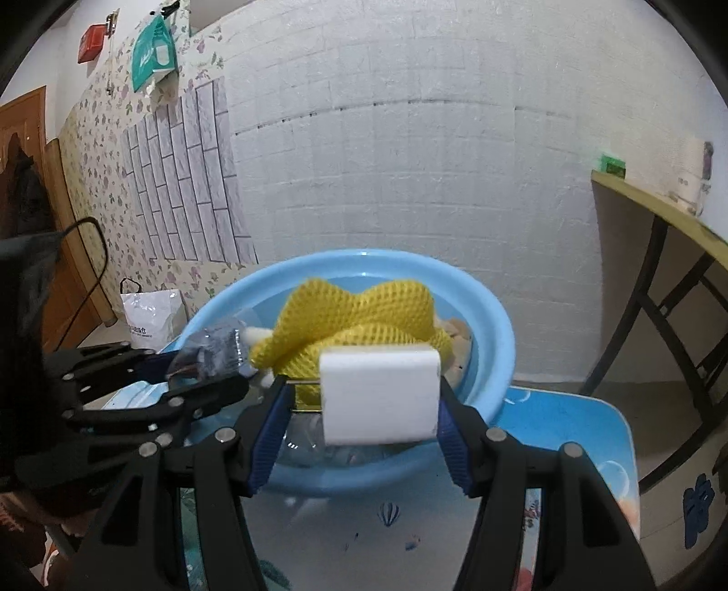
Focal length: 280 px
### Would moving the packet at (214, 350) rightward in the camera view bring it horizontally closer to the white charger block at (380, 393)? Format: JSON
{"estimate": "yes"}

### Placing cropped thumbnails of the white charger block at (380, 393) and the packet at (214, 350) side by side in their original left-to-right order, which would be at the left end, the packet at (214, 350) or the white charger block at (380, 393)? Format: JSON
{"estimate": "the packet"}

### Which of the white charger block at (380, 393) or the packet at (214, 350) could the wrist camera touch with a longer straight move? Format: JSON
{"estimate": "the packet"}

